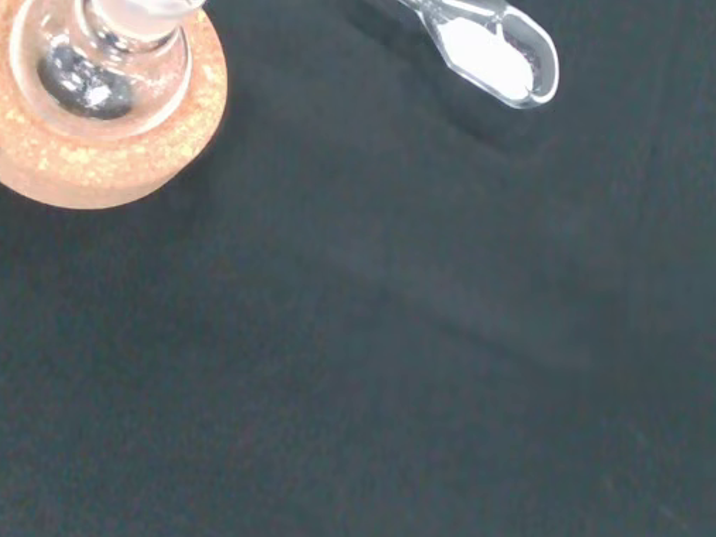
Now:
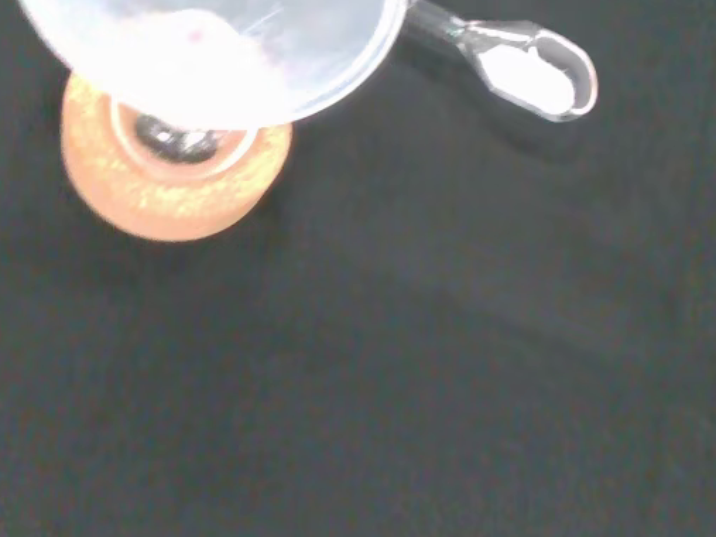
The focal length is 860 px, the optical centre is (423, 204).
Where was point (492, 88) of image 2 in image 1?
[450, 64]
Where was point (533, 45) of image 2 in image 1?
[498, 22]
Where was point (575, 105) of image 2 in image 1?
[535, 92]
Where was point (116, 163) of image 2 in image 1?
[11, 113]
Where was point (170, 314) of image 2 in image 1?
[65, 296]
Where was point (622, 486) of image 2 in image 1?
[554, 506]
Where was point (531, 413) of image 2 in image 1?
[467, 425]
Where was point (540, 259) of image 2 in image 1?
[487, 256]
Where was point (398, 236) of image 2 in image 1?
[337, 222]
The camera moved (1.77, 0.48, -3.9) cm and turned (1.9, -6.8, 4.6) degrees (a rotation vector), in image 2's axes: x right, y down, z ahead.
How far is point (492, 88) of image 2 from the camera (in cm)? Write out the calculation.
Match in image 1: (450, 64)
Lens distortion: small
Without the rotation = (450, 64) rotated by (-1.9, 6.8, -4.6) degrees = (542, 86)
Parallax in x = 542 − 492 = 50 px
Pixels from centre = 542 − 423 = 119 px
Depth = (focal length × move right − pixels from centre × move ahead) ÷ parallax = (860 × 1.77 − 119 × (-3.9)) ÷ 50 = (1522.2 − (-464.1)) ÷ 50 = 1986.3 ÷ 50 = 39.7 cm
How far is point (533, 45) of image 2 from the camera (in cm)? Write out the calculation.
Match in image 1: (498, 22)
Lens distortion: small
Without the rotation = (498, 22) rotated by (-1.9, 6.8, -4.6) degrees = (587, 39)
Parallax in x = 587 − 533 = 54 px
Pixels from centre = 587 − 423 = 164 px
Depth = (focal length × move right − pixels from centre × move ahead) ÷ parallax = (860 × 1.77 − 164 × (-3.9)) ÷ 54 = (1522.2 − (-639.6)) ÷ 54 = 2161.8 ÷ 54 = 40.0 cm
